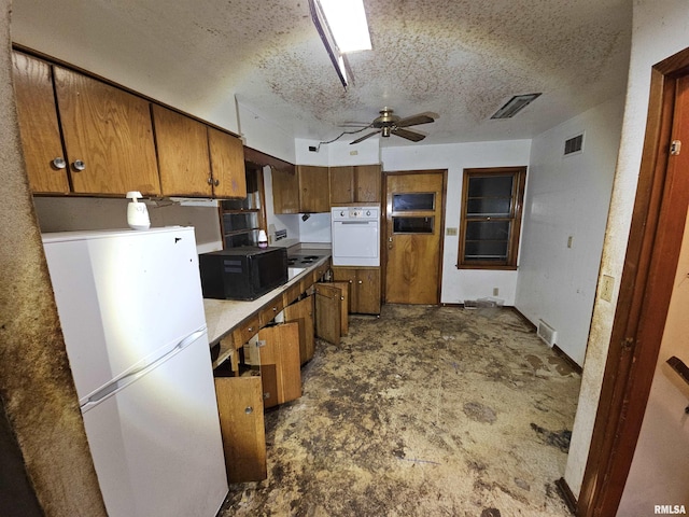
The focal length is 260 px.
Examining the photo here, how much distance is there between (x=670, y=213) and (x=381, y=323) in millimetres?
2730

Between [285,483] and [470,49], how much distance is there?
261cm

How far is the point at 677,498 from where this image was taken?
3.56 ft

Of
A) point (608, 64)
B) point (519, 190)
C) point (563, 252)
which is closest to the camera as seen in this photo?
point (608, 64)

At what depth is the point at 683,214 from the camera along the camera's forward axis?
0.90m

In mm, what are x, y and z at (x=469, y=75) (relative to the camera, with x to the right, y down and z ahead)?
(836, -1216, 1736)

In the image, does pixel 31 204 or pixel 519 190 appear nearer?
pixel 31 204

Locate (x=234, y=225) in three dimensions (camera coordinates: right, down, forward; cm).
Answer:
(-108, -32, 254)

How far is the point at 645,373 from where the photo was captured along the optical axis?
1.00 metres

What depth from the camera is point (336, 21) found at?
1059mm

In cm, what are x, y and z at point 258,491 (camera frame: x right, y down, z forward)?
(-45, 124, 138)

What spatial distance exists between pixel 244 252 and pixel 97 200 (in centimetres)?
81

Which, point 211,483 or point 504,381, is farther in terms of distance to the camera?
point 504,381

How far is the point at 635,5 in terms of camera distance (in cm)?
97

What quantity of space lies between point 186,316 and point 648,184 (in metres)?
1.80

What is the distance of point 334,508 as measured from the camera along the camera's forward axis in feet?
4.24

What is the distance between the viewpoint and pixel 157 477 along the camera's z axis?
0.94 meters

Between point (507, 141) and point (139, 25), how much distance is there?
3.81 metres

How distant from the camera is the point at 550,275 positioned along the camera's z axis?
9.27ft

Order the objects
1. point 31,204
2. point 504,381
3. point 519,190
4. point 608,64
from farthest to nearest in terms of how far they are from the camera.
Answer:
1. point 519,190
2. point 504,381
3. point 608,64
4. point 31,204

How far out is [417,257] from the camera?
12.6 ft

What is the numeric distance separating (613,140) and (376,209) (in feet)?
6.96
